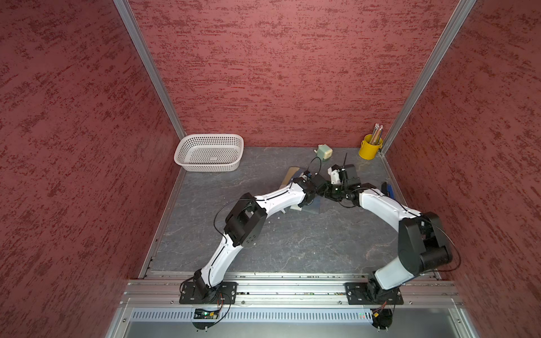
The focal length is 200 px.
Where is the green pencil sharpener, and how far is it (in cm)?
(323, 152), 112.6 cm
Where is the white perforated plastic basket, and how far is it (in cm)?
(219, 151), 121.1 cm
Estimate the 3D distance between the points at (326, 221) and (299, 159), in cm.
39.4
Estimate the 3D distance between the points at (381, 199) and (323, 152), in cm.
57.2
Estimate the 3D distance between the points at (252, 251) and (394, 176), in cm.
89.1
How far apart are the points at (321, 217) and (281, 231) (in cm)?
19.7
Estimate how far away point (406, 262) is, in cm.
48.9
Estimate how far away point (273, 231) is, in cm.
90.9
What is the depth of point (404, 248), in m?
0.484
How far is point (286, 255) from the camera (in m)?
0.845
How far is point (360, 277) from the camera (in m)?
0.821
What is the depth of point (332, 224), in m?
0.933
